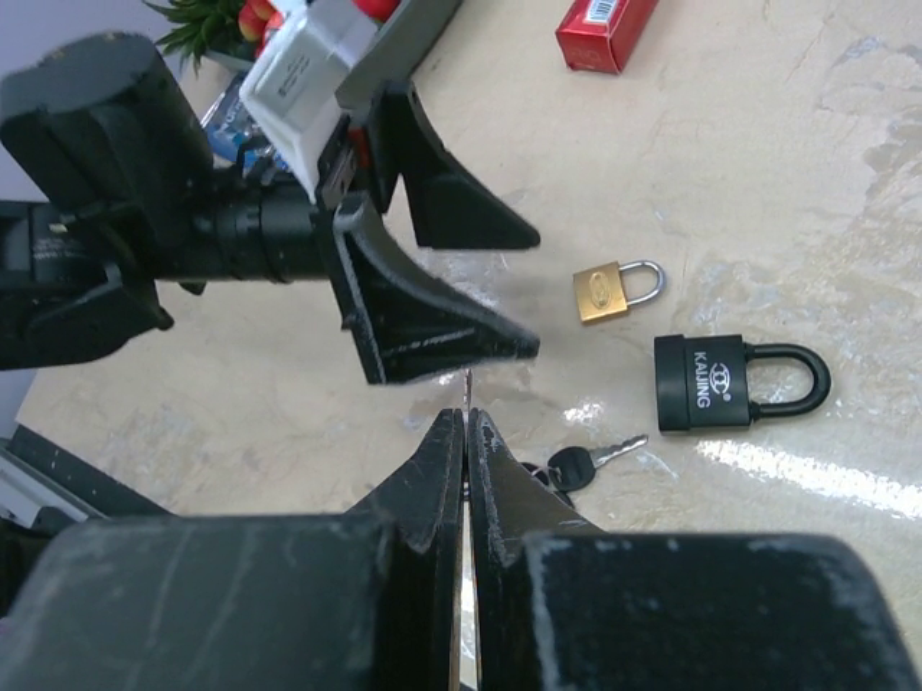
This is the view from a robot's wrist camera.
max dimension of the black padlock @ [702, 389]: 8.8 centimetres
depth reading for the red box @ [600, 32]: 40.4 centimetres
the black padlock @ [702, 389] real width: 4.9 centimetres
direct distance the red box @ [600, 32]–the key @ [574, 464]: 30.6 centimetres
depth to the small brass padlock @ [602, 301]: 37.1 centimetres
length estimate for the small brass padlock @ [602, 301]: 5.8 centimetres
